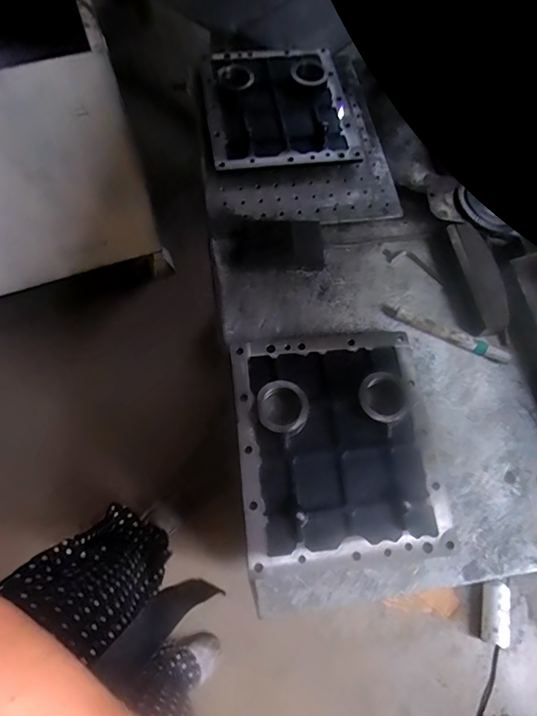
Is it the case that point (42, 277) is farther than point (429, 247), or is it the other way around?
point (42, 277)

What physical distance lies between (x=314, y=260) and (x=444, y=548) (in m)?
0.361

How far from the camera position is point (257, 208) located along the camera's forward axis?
24.90 inches

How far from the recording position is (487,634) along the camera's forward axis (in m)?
1.072

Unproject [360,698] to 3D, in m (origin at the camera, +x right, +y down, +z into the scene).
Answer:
(0.216, 0.798, 1.063)

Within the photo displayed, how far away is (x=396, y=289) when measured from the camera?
1.935 ft

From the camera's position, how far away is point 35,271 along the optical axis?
1279mm

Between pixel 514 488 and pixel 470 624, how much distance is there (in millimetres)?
811

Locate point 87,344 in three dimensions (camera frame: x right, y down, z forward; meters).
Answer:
(-0.596, -0.045, 1.495)

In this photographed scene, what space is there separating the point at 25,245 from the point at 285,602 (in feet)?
3.723

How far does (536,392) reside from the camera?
0.529m

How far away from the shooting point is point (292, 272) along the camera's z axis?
57.9 cm

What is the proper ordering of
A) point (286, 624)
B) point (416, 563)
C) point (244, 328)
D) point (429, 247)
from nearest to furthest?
point (416, 563) → point (244, 328) → point (429, 247) → point (286, 624)

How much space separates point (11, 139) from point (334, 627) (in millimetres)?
1311

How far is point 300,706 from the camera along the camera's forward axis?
1.055 metres

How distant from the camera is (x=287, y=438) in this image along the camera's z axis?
483 mm

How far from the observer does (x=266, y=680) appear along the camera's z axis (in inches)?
42.87

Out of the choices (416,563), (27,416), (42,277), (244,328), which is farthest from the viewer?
(27,416)

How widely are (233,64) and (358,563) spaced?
73.5 centimetres

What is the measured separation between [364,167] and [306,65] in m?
0.206

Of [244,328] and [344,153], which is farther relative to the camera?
[344,153]

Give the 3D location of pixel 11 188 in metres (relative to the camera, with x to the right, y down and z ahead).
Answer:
(-0.579, -0.381, 1.024)

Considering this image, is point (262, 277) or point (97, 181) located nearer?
point (262, 277)
